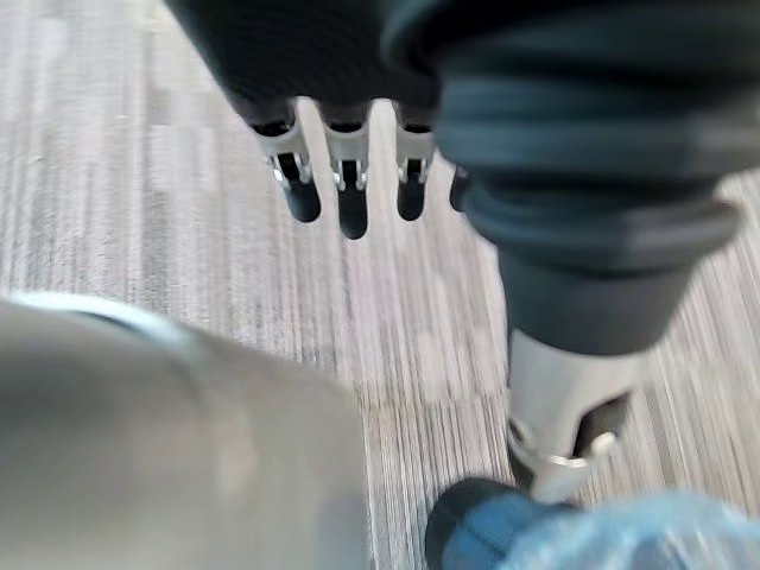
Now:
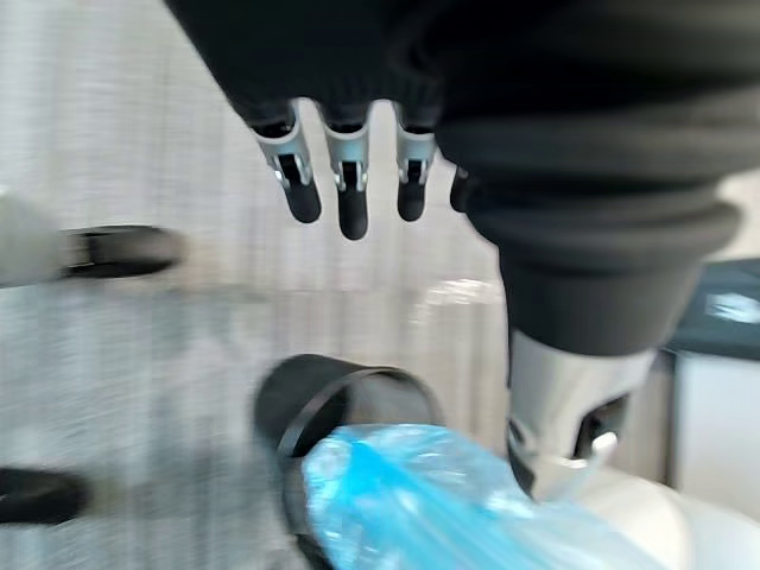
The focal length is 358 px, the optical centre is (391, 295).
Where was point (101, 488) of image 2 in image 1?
out of view
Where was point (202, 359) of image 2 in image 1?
[365, 498]
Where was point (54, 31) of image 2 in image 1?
[217, 220]
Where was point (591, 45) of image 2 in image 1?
on the gripper
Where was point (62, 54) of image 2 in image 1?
[226, 236]
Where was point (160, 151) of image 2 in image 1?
[307, 296]
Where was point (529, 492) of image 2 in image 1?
on the gripper
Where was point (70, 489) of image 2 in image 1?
out of view
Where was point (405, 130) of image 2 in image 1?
on the gripper
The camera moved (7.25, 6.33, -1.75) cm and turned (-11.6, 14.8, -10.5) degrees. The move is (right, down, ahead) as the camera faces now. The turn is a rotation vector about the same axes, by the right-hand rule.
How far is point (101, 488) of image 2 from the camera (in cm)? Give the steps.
Match in image 1: out of view, so can't triangulate
Depth ≈ 48.7 cm
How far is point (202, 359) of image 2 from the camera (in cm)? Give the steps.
Match in image 1: (365, 498)
Lens distortion: small
With the camera's turn undone = (365, 498) rotated by (11.6, -14.8, 10.5) degrees = (245, 405)
Shift in y = 405 - 359 = 46 px
Pixels from centre = 405 - 295 = 110 px
Depth = (focal length × move down - pixels from centre × move ahead) / shift = (358 × 6.33 - 110 × (-1.75)) / 46 = (2266.14 - (-192.5)) / 46 = 2458.64 / 46 = 53.4 cm
